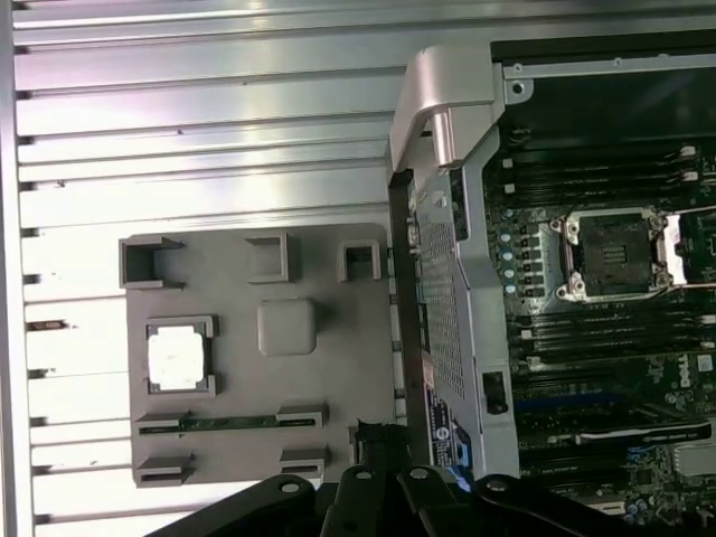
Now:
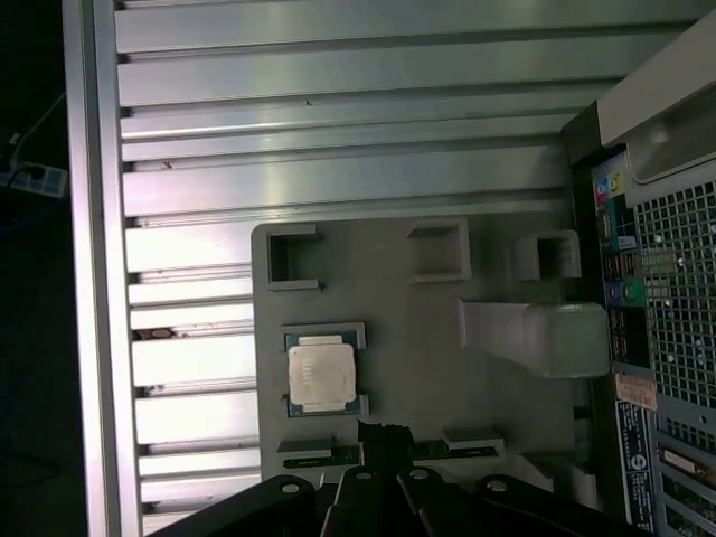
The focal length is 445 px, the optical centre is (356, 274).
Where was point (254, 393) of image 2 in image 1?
[127, 374]
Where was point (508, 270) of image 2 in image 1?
[339, 272]
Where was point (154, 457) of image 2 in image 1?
[45, 427]
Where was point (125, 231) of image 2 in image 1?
[22, 239]
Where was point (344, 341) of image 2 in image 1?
[194, 331]
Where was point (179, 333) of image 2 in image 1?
[69, 325]
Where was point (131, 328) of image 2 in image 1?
[26, 321]
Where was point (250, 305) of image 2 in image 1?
[125, 302]
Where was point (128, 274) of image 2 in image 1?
[24, 276]
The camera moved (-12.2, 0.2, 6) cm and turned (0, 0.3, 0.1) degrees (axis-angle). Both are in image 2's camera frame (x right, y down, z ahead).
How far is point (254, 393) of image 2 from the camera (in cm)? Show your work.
Match in image 1: (127, 374)
Lens distortion: small
With the camera's turn undone = (127, 374) rotated by (0, -0.3, -0.1) degrees = (124, 375)
Parallax in x = 124 − 254 = -130 px
Pixels from centre = 124 − 356 = -232 px
Depth = (focal length × move right − pixels from centre × move ahead) ÷ parallax = (445 × (-12.2) − (-232) × 6) ÷ (-130) = (-5429 − (-1392)) ÷ (-130) = -4037 ÷ (-130) = 31.1 cm
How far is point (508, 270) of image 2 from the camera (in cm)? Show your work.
Match in image 1: (339, 272)
Lens distortion: small
With the camera's turn undone = (339, 272) rotated by (0, -0.3, -0.1) degrees = (337, 272)
Parallax in x = 337 − 508 = -171 px
Pixels from centre = 337 − 356 = -19 px
Depth = (focal length × move right − pixels from centre × move ahead) ÷ parallax = (445 × (-12.2) − (-19) × 6) ÷ (-171) = (-5429 − (-114)) ÷ (-171) = -5315 ÷ (-171) = 31.1 cm
